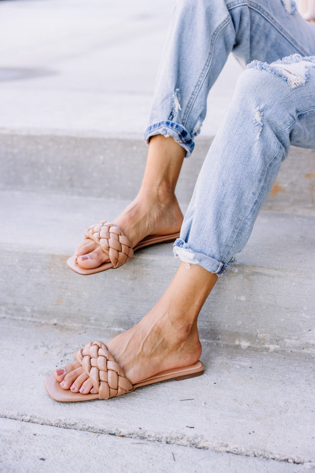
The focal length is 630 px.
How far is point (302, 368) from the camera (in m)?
1.125
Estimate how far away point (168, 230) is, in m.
1.220
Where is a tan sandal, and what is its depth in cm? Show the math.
Location: (111, 376)
Edge pixels: (44, 381), (202, 370)
Size in the image = √((202 − 44)² + (381 − 370)²) = 158 px
Real size ≈ 26.3 cm
Depth = focal length × real size / size in the image = 630 × 26.3 / 158 = 104.9 cm
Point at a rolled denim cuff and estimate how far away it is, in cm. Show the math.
Location: (199, 258)
Edge pixels: (173, 246), (227, 272)
Size in the image = √((227 − 173)² + (272 − 246)²) = 60 px
Real size ≈ 9.5 cm
Depth = focal length × real size / size in the image = 630 × 9.5 / 60 = 99.8 cm
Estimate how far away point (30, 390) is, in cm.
107.2
